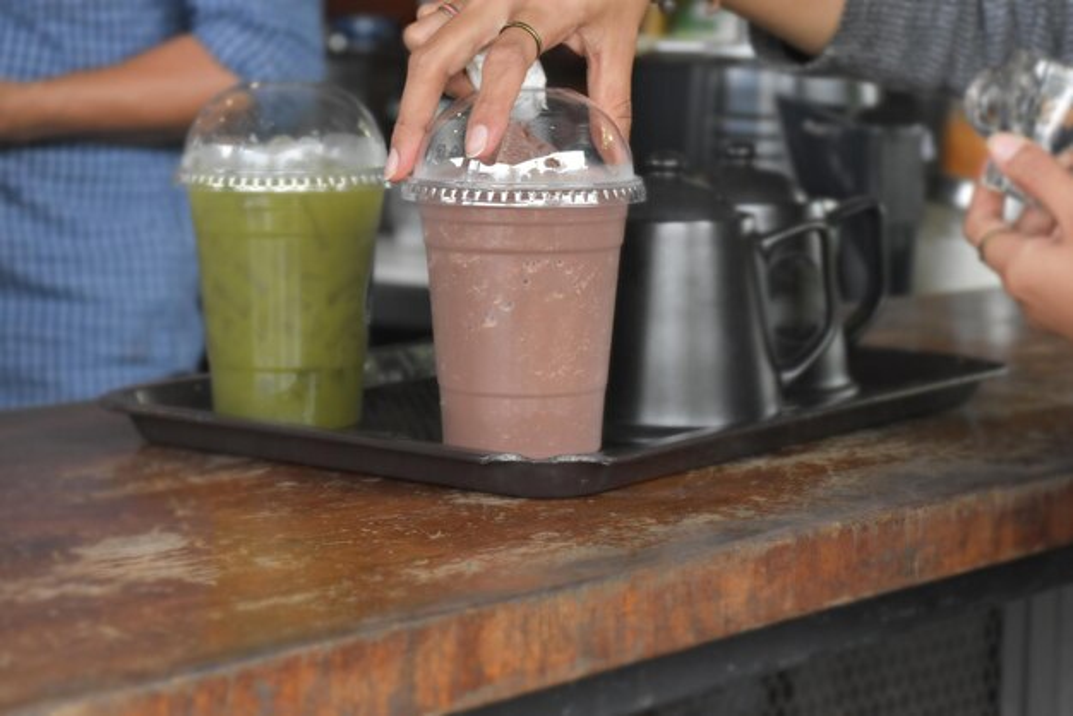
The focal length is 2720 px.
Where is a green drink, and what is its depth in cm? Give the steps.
Location: (285, 247)
Endpoints: (281, 83), (292, 422)
Span in the image = √((292 − 281)² + (422 − 83)²) = 339 px
Physical span ≈ 15.5 cm
Distance from the camera = focal length × physical span ÷ span in the image = 2720 × 15.5 ÷ 339 = 124.4 cm
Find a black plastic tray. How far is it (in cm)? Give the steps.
Location: (616, 463)
Endpoints: (143, 435), (1000, 367)
Span in the image = √((1000 − 143)² + (435 − 367)²) = 860 px
Physical span ≈ 38.5 cm
Distance from the camera = focal length × physical span ÷ span in the image = 2720 × 38.5 ÷ 860 = 121.8 cm
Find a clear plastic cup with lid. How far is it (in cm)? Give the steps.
Location: (523, 271)
Endpoints: (516, 453), (530, 89)
Span in the image = √((530 − 516)² + (453 − 89)²) = 364 px
Physical span ≈ 15.1 cm
Distance from the camera = focal length × physical span ÷ span in the image = 2720 × 15.1 ÷ 364 = 112.8 cm
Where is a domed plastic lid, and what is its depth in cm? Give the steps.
Location: (530, 158)
Endpoints: (417, 163), (629, 153)
Span in the image = √((629 − 417)² + (163 − 153)²) = 212 px
Physical span ≈ 8.8 cm
Distance from the camera = focal length × physical span ÷ span in the image = 2720 × 8.8 ÷ 212 = 112.9 cm
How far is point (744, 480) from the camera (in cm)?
117.1
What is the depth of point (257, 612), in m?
0.97
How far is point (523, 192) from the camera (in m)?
1.11
